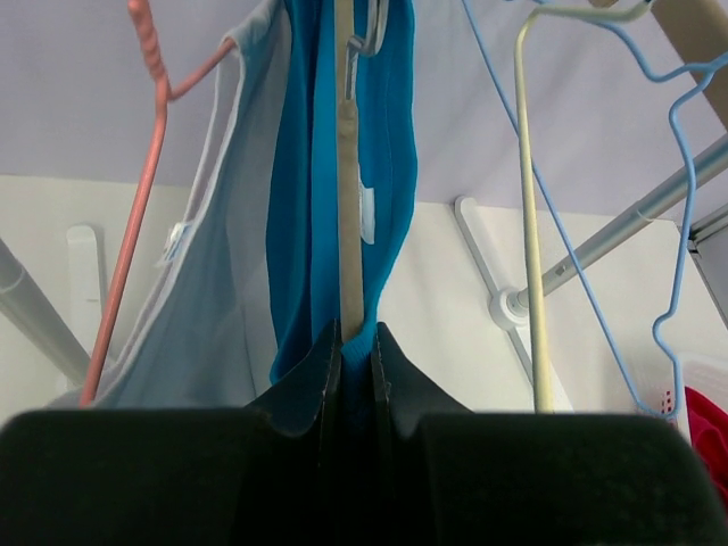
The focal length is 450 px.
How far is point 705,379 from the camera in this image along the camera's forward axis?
0.561 m

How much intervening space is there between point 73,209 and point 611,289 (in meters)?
0.776

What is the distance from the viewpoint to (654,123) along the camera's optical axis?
1.905 feet

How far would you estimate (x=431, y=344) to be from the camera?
0.576 m

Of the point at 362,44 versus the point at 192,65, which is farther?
the point at 192,65

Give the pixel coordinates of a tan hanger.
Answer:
(350, 205)

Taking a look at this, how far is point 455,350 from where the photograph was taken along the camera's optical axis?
58.0cm

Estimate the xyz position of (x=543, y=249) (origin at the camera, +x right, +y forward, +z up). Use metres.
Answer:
(0.283, 0.706, 0.044)

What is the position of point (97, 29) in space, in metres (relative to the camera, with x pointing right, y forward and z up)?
(-0.239, 0.390, 0.221)

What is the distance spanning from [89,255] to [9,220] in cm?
10.7

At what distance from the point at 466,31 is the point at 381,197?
1.139ft

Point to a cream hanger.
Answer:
[529, 228]

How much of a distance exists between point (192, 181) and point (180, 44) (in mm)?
202

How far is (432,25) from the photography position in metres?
0.421

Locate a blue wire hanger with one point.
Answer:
[683,251]

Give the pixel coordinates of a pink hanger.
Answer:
(148, 171)

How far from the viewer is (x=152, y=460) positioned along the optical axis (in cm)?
3.2

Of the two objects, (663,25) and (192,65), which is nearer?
(663,25)

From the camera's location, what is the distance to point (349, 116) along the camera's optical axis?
14.2cm

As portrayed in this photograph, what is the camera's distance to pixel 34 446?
0.106ft

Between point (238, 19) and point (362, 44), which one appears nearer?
point (362, 44)

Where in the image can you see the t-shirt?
(302,195)
